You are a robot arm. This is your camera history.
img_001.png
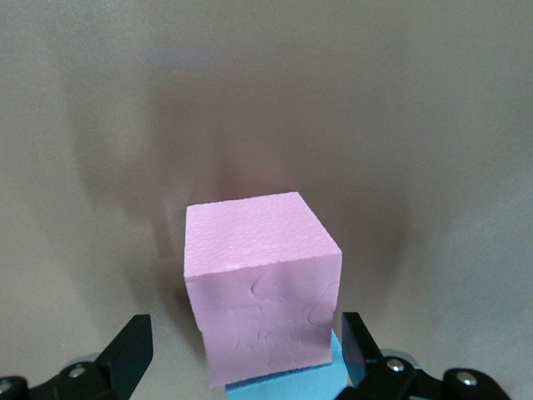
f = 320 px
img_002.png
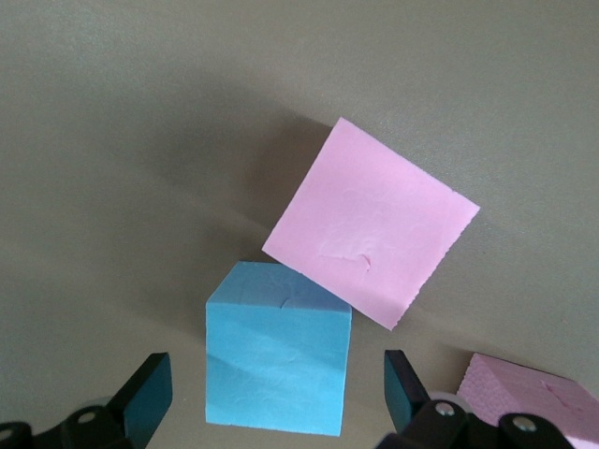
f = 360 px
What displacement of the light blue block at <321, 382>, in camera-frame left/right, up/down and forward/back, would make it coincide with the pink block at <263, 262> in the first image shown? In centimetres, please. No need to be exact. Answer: Left 3 centimetres, up 6 centimetres and back 3 centimetres.
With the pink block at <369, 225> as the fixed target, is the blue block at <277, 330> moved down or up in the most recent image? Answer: Up.
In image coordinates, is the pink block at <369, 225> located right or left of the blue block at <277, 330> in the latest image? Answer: Right.
